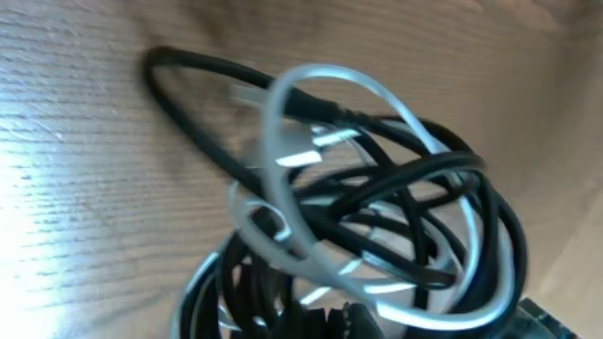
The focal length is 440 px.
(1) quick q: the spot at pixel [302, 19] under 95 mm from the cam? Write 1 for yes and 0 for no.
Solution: 0
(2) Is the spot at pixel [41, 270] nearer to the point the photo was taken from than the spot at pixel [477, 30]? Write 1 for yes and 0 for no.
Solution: 1
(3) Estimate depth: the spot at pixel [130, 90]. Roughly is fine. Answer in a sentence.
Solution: From where the picture was taken, the spot at pixel [130, 90] is about 171 mm away.
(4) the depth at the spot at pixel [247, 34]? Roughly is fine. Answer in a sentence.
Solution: The range from the camera to the spot at pixel [247, 34] is 187 mm.
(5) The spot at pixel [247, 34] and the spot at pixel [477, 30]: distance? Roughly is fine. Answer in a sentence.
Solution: The vector from the spot at pixel [247, 34] to the spot at pixel [477, 30] has a length of 172 mm.
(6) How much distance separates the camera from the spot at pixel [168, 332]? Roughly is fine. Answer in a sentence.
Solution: Looking through the camera, the spot at pixel [168, 332] is about 257 mm away.
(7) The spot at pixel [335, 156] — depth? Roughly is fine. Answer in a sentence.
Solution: The z-distance from the camera to the spot at pixel [335, 156] is 262 mm.
